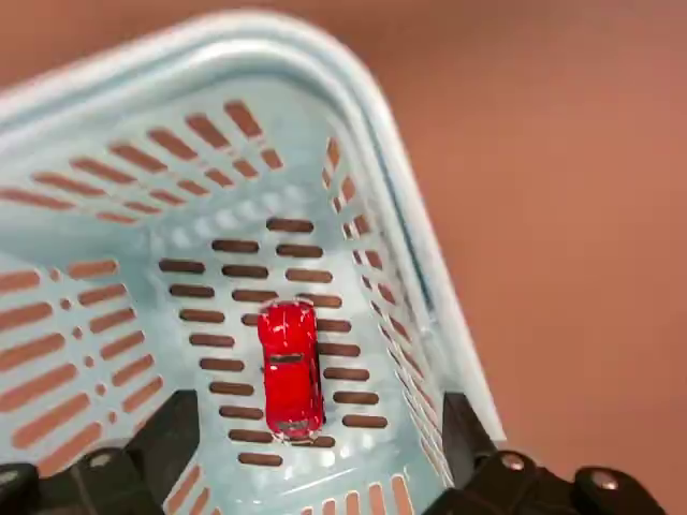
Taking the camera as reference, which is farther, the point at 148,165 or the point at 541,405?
the point at 541,405

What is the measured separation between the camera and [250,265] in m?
0.34

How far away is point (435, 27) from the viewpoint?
1.081 feet

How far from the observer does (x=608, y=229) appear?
34.2 centimetres

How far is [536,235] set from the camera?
1.121 ft

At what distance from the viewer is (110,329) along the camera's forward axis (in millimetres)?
295

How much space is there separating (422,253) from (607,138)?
0.897ft

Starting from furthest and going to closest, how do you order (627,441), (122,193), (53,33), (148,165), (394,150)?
(627,441)
(53,33)
(122,193)
(148,165)
(394,150)

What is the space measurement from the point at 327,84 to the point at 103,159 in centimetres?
12.1

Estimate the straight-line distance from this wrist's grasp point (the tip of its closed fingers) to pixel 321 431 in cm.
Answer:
21.5

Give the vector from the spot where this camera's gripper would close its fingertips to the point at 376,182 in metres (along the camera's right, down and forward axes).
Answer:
(0.020, -0.081, 0.004)

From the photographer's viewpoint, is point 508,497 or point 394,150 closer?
point 508,497

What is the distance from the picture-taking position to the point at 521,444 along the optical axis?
354 mm

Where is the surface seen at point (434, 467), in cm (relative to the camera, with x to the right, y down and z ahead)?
(7.0, 16.0, 32.4)

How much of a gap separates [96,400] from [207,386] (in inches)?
3.77

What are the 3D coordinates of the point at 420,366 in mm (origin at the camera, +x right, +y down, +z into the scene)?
(38, 52, 209)

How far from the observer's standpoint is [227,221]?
1.108 feet

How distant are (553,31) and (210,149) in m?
0.29

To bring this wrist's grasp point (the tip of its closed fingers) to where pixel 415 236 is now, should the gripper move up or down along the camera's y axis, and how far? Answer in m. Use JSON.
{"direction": "up", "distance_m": 0.061}

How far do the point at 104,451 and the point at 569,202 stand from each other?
355mm

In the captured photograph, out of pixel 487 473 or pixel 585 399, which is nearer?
pixel 487 473

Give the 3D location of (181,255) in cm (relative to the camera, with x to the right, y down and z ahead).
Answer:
(-13.3, -0.6, 33.9)

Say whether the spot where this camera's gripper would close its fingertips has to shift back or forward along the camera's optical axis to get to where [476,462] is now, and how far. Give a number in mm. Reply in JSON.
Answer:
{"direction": "back", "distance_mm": 52}

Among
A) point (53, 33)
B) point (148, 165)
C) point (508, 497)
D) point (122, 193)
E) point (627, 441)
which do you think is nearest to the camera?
point (508, 497)

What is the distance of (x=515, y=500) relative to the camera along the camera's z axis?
8.2cm

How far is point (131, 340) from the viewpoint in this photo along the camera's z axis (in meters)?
0.31

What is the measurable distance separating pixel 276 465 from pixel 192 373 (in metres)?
0.10
